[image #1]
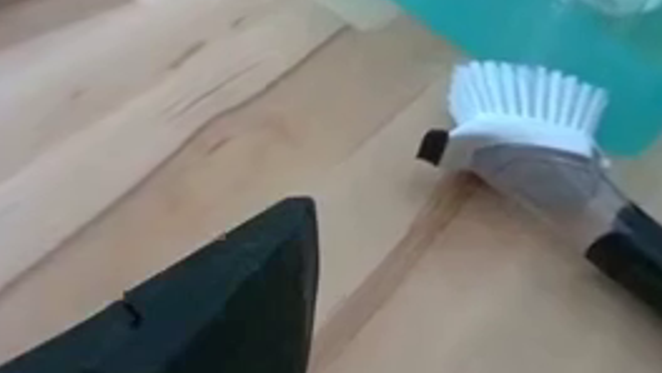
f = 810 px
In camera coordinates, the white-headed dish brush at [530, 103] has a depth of thirty-seven centimetres.
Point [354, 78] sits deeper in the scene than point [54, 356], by thirty-eight centimetres.
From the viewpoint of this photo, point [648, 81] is thirty-seven centimetres away.
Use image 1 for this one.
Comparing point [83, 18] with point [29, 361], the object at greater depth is point [83, 18].
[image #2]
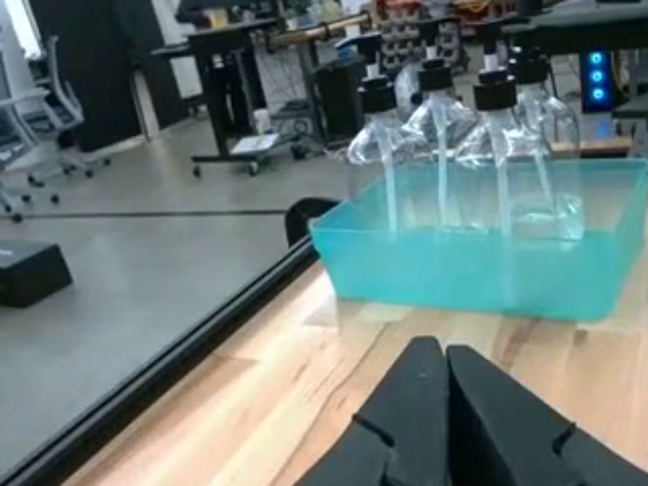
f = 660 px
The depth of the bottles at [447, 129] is forty-nine centimetres.
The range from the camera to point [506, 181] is forty-six centimetres.
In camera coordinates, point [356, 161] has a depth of fifty-three centimetres.
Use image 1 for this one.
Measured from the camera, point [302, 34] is forty-seven centimetres away.
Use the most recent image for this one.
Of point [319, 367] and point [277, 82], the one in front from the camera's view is point [319, 367].
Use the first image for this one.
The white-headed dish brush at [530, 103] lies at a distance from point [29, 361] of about thirty-two centimetres.
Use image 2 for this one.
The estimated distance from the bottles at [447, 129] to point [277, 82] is four hundred six centimetres.
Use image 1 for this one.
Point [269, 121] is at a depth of forty-two centimetres.
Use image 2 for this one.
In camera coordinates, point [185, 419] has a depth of forty-three centimetres.
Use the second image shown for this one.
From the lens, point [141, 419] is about forty-five centimetres away.
